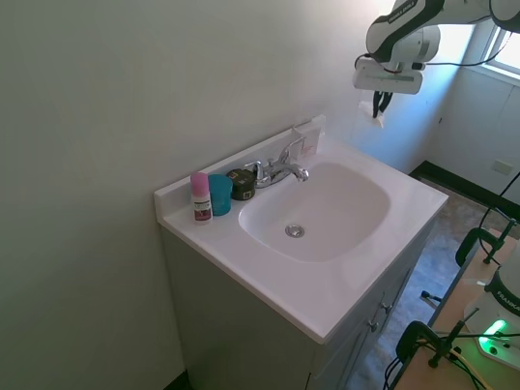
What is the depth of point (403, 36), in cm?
82.2
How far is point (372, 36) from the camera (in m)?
0.888
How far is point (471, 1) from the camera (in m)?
0.692
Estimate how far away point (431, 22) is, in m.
0.763
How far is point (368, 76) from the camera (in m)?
1.072
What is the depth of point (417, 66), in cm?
104.1
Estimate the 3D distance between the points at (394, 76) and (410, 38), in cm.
19.7
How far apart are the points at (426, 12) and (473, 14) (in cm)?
8.7
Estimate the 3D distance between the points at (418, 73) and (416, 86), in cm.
4.5
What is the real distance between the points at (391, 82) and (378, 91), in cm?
4.5
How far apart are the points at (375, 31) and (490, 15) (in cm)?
25.7
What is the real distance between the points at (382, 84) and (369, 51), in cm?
19.1
